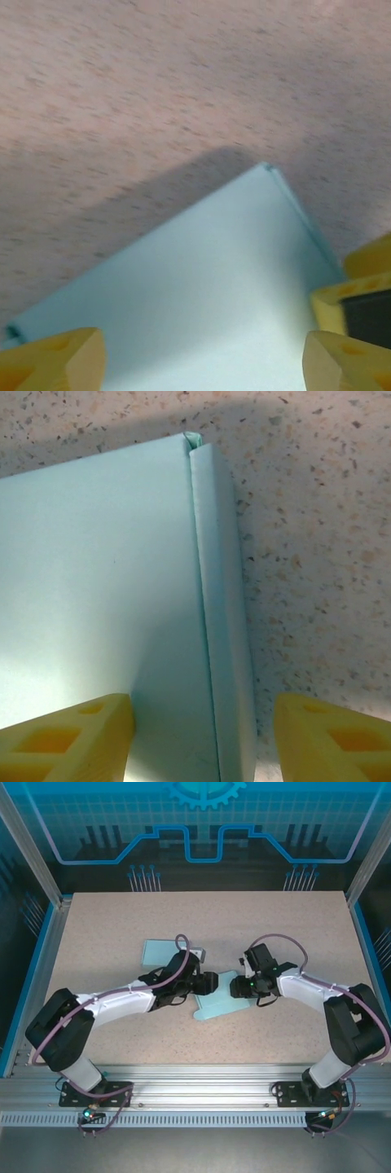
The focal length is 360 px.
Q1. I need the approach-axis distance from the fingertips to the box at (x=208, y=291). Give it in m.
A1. 0.062 m.

